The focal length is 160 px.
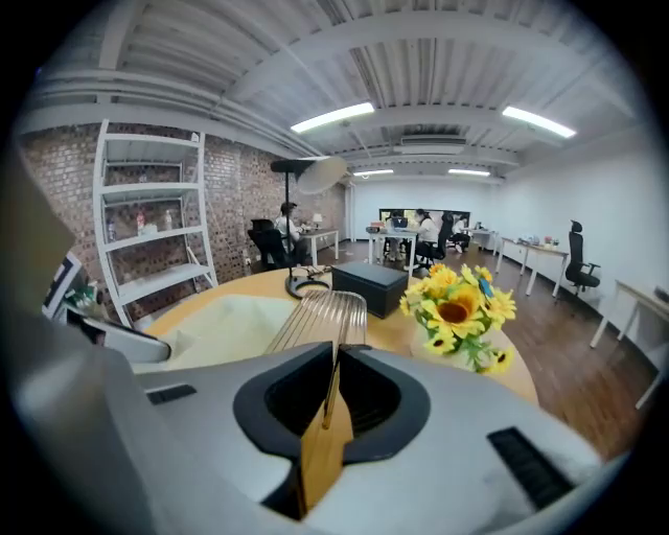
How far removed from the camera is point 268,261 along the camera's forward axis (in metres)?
2.074

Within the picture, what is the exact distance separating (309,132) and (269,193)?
1.542 meters

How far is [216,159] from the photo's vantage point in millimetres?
1785

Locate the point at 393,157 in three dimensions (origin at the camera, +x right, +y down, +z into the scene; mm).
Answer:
(1570, -2974, 3676)

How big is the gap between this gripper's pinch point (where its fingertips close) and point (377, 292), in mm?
290

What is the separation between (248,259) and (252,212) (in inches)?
33.35

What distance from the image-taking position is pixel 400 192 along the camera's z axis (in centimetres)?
473.5

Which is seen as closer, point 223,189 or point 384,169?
point 223,189

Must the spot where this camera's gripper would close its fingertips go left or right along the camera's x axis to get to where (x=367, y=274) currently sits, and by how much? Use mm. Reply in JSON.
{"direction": "right", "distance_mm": 93}

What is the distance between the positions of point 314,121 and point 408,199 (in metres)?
3.982

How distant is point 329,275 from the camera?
0.686m

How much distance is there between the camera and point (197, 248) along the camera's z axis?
174.7 centimetres

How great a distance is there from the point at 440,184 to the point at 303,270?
18.302ft

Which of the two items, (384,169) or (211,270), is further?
(384,169)

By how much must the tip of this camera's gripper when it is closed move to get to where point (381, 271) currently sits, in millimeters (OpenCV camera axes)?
(136, -37, 337)

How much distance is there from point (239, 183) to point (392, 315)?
2.963m

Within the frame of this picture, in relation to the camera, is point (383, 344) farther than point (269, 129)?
No

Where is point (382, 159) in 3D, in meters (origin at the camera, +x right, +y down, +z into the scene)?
(1.306, -3.034, 3.897)

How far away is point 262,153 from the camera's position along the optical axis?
8.258ft

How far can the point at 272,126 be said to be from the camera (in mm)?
2068

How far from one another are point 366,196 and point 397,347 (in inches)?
220.83

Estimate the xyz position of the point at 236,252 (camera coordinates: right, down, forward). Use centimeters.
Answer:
(-164.2, -22.2, 235.0)

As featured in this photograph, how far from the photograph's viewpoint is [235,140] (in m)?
1.944

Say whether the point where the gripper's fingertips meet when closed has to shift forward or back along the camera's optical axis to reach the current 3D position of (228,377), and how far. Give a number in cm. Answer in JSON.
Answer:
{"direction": "back", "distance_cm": 5.6}

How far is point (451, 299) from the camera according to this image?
0.181 meters

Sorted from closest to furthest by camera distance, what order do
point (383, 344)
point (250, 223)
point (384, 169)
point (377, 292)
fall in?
point (383, 344) < point (377, 292) < point (250, 223) < point (384, 169)

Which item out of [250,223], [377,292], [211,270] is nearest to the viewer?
[377,292]
